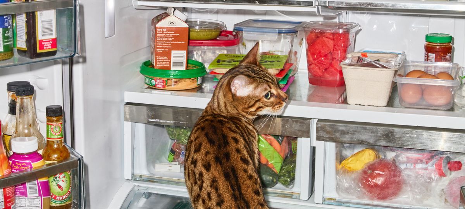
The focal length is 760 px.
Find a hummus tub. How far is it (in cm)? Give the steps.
Pixel: (173, 77)
Edges: (143, 77), (206, 73)
Apparent span = √((206 - 143)² + (77 - 73)²) = 63 px
Real span ≈ 14.5 cm
Depth = focal length × real span / apparent span = 760 × 14.5 / 63 = 174.9 cm
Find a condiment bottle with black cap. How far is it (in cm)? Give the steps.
Pixel: (27, 116)
Edges: (21, 85), (39, 153)
Apparent span = √((39 - 21)² + (153 - 85)²) = 70 px
Real span ≈ 13.0 cm
Depth = focal length × real span / apparent span = 760 × 13.0 / 70 = 141.1 cm
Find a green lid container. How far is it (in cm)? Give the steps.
Pixel: (174, 72)
Edges: (139, 71), (206, 71)
Apparent span = 206 - 139 = 67 px
Real span ≈ 15.5 cm
Depth = focal length × real span / apparent span = 760 × 15.5 / 67 = 175.8 cm
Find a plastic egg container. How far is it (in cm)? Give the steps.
Pixel: (427, 86)
Edges: (397, 87), (460, 83)
Apparent span = √((460 - 397)² + (87 - 83)²) = 63 px
Real span ≈ 13.6 cm
Depth = focal length × real span / apparent span = 760 × 13.6 / 63 = 164.1 cm
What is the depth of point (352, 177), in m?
1.700
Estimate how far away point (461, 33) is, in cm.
188.4
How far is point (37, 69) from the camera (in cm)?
154.4
